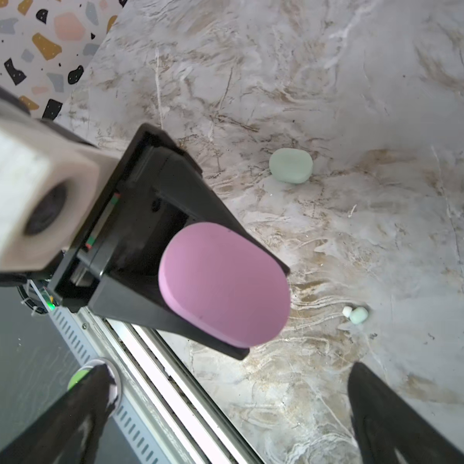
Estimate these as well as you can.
**Question:** In this gripper-camera shot, is the whitish-mint earbud near (356,314) positioned more than 10 cm from the fingertips, measured point to point? True or false?
**Answer:** true

**Question:** Is the mint case near (290,165) right or left of the gripper's fingertips from this viewpoint?
**Answer:** right

**Question:** The mint case near (290,165) won't move. To reach it, does the whitish-mint earbud near (356,314) go up or down in the image?
**Answer:** up

